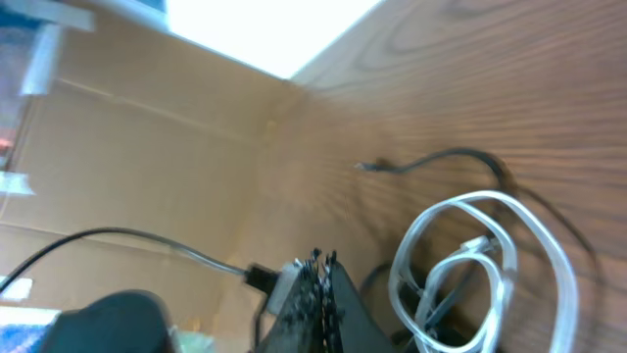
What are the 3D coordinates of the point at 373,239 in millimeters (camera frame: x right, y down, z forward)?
(66, 67, 331)

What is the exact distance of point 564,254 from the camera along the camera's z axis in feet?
0.554

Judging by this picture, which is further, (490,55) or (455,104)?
(455,104)

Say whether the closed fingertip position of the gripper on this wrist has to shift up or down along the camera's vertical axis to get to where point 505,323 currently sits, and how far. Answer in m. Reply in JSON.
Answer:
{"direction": "down", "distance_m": 0.053}

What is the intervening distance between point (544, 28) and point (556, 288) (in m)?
0.172

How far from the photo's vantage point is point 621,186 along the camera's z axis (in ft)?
0.510

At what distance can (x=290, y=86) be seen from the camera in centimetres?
89.0

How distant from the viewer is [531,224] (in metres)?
0.189

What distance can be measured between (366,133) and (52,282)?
0.903 metres

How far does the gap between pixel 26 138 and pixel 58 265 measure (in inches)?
12.90

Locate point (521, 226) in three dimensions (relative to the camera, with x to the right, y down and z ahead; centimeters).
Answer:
(13.0, 3.2, 19.4)

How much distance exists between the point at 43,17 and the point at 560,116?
1.058 m

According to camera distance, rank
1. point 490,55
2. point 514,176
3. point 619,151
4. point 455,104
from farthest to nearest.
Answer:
point 455,104 → point 490,55 → point 514,176 → point 619,151

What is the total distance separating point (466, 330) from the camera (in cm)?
20.7

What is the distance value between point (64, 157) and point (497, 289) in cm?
96.7

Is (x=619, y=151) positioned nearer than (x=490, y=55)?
Yes

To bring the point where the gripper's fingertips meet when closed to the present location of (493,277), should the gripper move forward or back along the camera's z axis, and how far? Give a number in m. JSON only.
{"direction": "forward", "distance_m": 0.107}

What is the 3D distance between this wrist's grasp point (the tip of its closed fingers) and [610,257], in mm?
155

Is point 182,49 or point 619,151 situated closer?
point 619,151

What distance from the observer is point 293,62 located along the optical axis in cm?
84.6

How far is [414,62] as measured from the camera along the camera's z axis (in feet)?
1.162

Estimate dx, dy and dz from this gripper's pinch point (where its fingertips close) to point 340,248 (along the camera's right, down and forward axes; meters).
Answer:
(0.037, 0.055, 0.293)

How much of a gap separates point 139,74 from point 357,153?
71.7cm

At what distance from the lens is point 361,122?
0.432m

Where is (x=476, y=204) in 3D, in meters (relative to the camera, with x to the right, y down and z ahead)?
(0.120, 0.021, 0.229)

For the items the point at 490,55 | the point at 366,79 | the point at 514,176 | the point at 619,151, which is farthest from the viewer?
the point at 366,79

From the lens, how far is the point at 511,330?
0.182 metres
